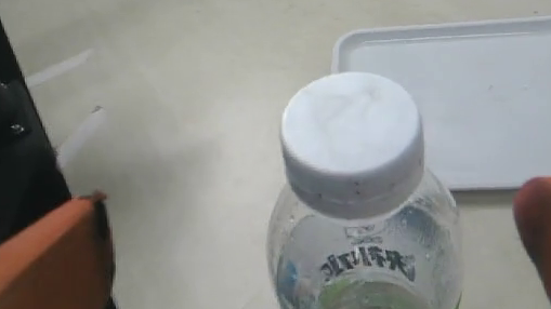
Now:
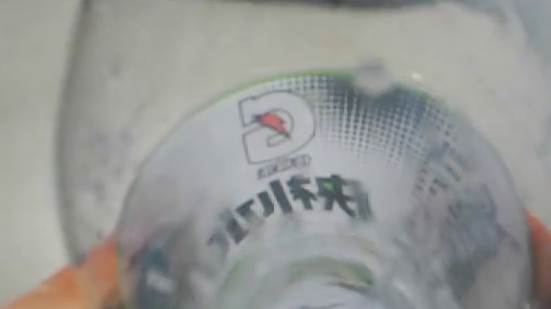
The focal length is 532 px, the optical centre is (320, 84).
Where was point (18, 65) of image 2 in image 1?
out of view
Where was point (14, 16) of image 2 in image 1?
out of view
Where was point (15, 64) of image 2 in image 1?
out of view
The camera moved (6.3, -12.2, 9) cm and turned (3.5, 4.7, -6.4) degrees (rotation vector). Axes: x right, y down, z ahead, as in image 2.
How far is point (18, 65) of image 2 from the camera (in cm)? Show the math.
Same point in image 1: out of view, so can't triangulate
Depth by eye ~ 60.8 cm
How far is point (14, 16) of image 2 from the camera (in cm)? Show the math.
Same point in image 1: out of view, so can't triangulate
Depth by eye ~ 68.3 cm
